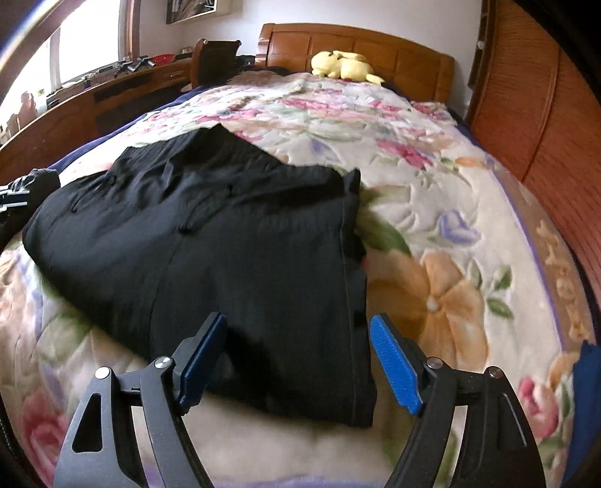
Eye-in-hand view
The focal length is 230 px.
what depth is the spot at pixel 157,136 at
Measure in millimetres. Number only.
441
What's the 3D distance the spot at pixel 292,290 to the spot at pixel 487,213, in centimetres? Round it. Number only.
36
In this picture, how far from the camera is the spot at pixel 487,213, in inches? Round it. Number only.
12
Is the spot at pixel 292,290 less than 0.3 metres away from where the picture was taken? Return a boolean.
True
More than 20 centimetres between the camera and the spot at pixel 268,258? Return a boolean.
False
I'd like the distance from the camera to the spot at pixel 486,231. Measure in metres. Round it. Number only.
0.28
